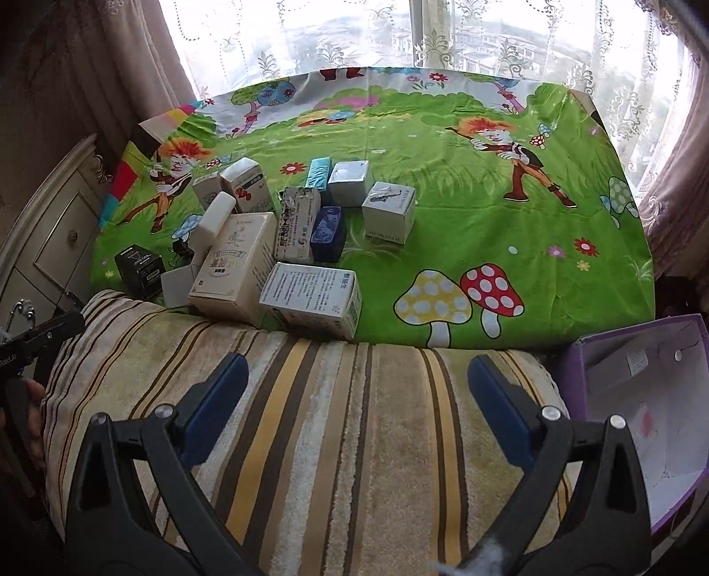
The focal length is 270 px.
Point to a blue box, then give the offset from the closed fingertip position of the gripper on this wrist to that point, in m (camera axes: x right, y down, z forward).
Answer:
[328, 231], offset (-0.029, -0.076, 0.117)

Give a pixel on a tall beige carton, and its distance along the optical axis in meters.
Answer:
(235, 266), 0.204 meters

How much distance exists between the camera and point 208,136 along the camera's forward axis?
0.50 metres

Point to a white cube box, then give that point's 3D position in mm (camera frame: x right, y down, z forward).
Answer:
(390,212), at (28, -55, 235)

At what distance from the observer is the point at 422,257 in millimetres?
250

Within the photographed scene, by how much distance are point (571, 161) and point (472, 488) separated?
1.442 feet

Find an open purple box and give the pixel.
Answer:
(642, 399)

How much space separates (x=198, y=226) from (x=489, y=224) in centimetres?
28.6

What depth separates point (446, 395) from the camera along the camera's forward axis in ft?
0.44

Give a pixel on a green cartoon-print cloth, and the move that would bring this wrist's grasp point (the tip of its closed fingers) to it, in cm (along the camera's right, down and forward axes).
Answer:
(488, 212), offset (14.2, -10.6, 14.3)

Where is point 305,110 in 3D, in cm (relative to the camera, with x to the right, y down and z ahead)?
(-12.1, -37.2, 52.6)

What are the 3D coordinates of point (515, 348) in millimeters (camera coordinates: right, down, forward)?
(133, 62, 199)

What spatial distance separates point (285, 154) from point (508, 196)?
1.100ft

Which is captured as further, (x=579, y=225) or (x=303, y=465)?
(x=579, y=225)

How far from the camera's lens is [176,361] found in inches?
5.99

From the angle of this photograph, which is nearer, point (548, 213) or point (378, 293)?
point (378, 293)

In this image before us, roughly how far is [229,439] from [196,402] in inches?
2.15

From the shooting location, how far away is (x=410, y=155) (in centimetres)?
35.5

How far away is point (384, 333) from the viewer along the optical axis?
212 mm

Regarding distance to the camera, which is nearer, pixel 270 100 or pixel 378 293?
pixel 378 293

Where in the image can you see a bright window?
[399,35]

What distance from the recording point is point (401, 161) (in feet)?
1.13

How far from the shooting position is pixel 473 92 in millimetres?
468
